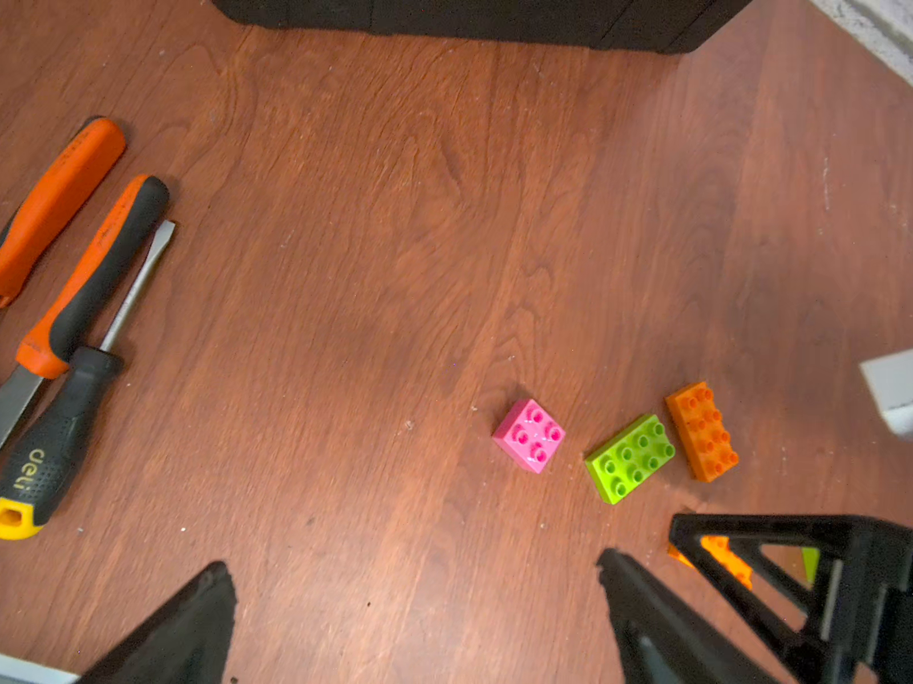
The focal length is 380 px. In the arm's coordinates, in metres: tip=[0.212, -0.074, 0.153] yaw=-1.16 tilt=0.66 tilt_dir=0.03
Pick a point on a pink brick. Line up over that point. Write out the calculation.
Pink brick: at (528, 435)
Spot straight below the gripper: (357, 475)
Gap right in the picture: about 0.105 m
Gap up in the picture: about 0.022 m
Picture right, in the arm's axes = (cos(yaw), sin(yaw)) = (cos(-1.16), sin(-1.16)) = (0.399, -0.917)
Picture up, in the arm's axes = (-sin(yaw), cos(yaw)) = (0.917, 0.399)
Move = gap right * picture right + gap up * picture up = 0.105 * (0.399, -0.917) + 0.022 * (0.917, 0.399) = (0.062, -0.088) m
Target = tip + move = (0.212, -0.074) + (0.062, -0.088) = (0.274, -0.162) m
Length of the move = sqrt(0.062^2 + (-0.088)^2) = 0.108 m
Lined up before moving (within 0.02 m)? 0.108 >= 0.02, so no
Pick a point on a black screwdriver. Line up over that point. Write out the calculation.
Black screwdriver: at (45, 461)
Spot straight below the gripper: (357, 475)
Gap right in the picture: about -0.145 m
Gap up in the picture: about 0.015 m
Picture right, in the arm's axes = (cos(yaw), sin(yaw)) = (cos(-1.16), sin(-1.16)) = (0.399, -0.917)
Picture up, in the arm's axes = (-sin(yaw), cos(yaw)) = (0.917, 0.399)
Move = gap right * picture right + gap up * picture up = -0.145 * (0.399, -0.917) + 0.015 * (0.917, 0.399) = (-0.044, 0.139) m
Target = tip + move = (0.212, -0.074) + (-0.044, 0.139) = (0.168, 0.065) m
Length of the move = sqrt((-0.044)^2 + 0.139^2) = 0.146 m
Lined up before moving (within 0.02 m)? 0.146 >= 0.02, so no
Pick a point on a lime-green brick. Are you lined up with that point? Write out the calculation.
Lime-green brick: at (631, 457)
Spot straight below the gripper: (357, 475)
Gap right in the picture: about 0.195 m
Gap up in the picture: about 0.004 m
Picture right, in the arm's axes = (cos(yaw), sin(yaw)) = (cos(-1.16), sin(-1.16)) = (0.399, -0.917)
Picture up, in the arm's axes = (-sin(yaw), cos(yaw)) = (0.917, 0.399)
Move = gap right * picture right + gap up * picture up = 0.195 * (0.399, -0.917) + 0.004 * (0.917, 0.399) = (0.081, -0.177) m
Target = tip + move = (0.212, -0.074) + (0.081, -0.177) = (0.293, -0.251) m
Length of the move = sqrt(0.081^2 + (-0.177)^2) = 0.195 m
Lined up (within 0.02 m)? 0.195 >= 0.02, so no
